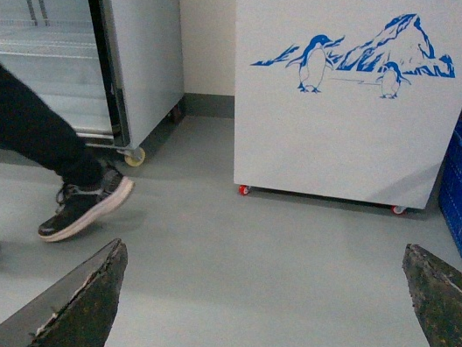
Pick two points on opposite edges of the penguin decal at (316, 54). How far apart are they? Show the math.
Physical span ≈ 11.5 cm
Edge pixels: (299, 84), (327, 37)
Span in pixels = sqrt((327 - 299)^2 + (84 - 37)^2) = 55 px
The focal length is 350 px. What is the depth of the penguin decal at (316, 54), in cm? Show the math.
Distance = focal length * physical span / span in pixels = 350 * 11.5 / 55 = 73.2 cm
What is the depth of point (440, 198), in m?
0.95
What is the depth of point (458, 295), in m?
0.08
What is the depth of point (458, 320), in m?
0.08
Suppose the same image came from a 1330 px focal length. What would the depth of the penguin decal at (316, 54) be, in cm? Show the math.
Distance = focal length * physical span / span in pixels = 1330 * 11.5 / 55 = 278.1 cm
